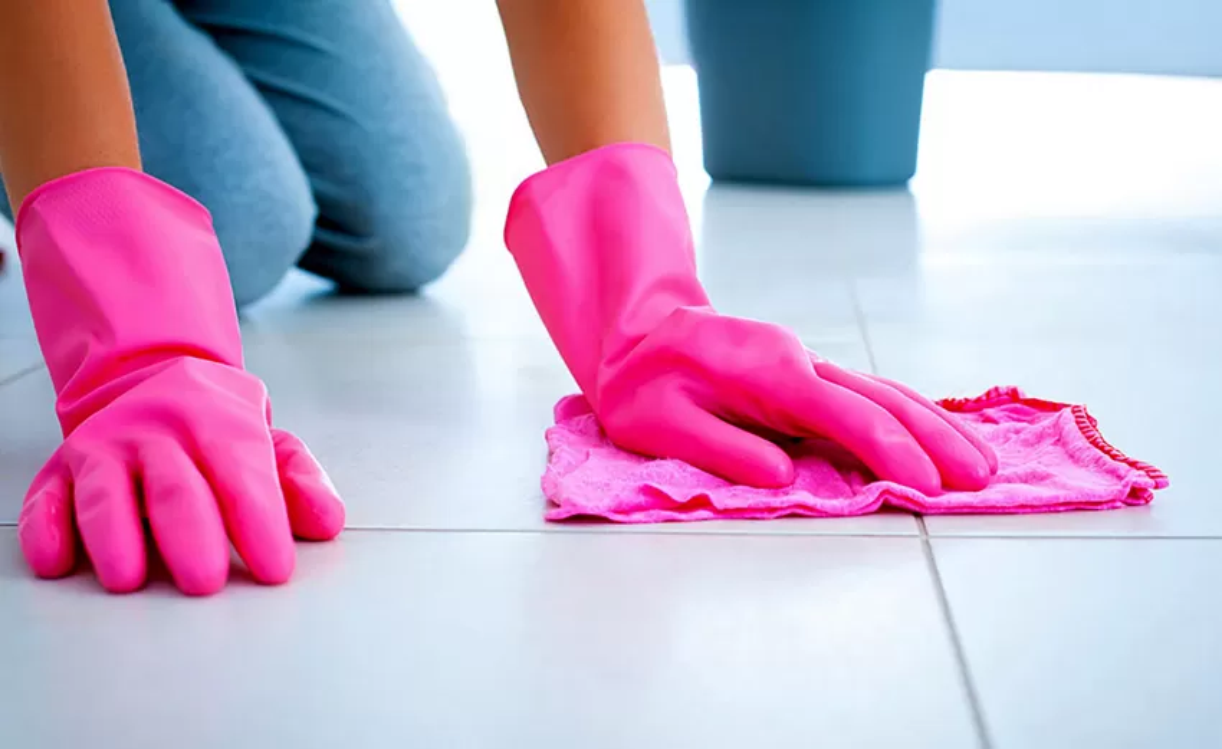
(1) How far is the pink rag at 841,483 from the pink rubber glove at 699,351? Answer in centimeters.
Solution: about 9.3 cm
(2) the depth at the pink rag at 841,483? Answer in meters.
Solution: about 0.989 m
